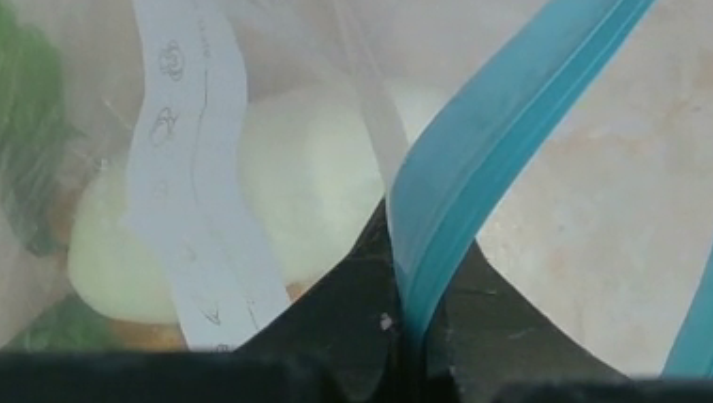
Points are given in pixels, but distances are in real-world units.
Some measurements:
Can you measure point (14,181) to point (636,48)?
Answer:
10.2 in
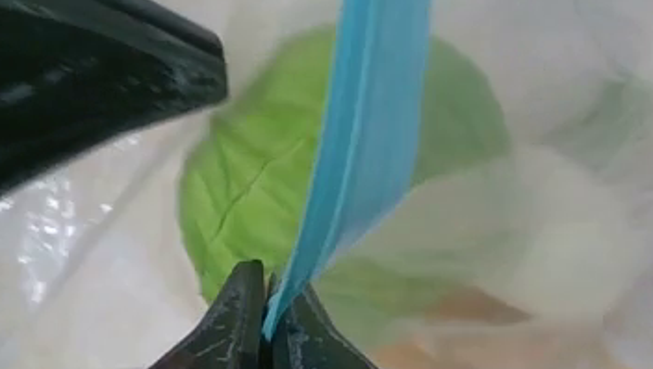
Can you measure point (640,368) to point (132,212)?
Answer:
11.0 in
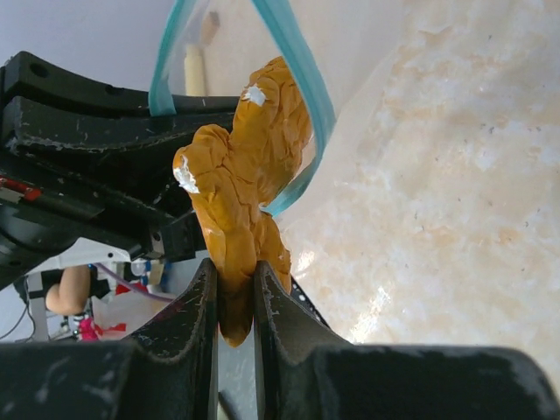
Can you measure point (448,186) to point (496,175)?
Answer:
1.4 in
